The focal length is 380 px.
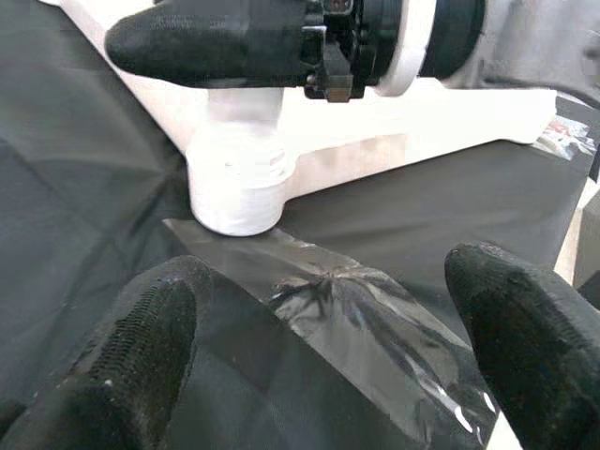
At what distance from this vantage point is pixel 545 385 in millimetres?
64

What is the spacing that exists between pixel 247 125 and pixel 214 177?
0.033 meters

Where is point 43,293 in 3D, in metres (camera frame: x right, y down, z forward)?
(-0.118, 0.031, 0.171)

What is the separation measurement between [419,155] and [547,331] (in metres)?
0.283

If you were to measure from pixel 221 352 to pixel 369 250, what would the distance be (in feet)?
0.367

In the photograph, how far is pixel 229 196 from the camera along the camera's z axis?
0.201m

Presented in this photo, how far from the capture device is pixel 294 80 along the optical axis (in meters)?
0.123

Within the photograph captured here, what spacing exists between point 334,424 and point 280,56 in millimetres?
138

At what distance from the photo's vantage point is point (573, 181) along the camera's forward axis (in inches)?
15.04

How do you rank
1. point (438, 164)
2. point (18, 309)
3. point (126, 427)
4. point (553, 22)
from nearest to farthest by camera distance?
1. point (126, 427)
2. point (553, 22)
3. point (18, 309)
4. point (438, 164)

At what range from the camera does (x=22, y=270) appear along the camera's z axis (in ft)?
0.585

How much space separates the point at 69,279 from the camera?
0.587 ft

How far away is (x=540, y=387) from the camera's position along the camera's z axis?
65 millimetres

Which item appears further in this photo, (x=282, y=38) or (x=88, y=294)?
(x=88, y=294)

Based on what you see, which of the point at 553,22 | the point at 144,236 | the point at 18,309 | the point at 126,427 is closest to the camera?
the point at 126,427

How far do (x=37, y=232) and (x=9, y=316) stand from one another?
0.051 meters

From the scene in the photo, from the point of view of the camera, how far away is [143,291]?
0.077m

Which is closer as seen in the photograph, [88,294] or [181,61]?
[181,61]

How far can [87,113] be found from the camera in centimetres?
26.8

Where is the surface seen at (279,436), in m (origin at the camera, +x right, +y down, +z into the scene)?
(-0.009, 0.082, 0.146)

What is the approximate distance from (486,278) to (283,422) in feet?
0.348

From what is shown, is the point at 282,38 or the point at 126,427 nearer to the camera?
the point at 126,427

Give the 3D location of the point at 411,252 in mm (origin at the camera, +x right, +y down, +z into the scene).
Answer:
(69, 18, 245)
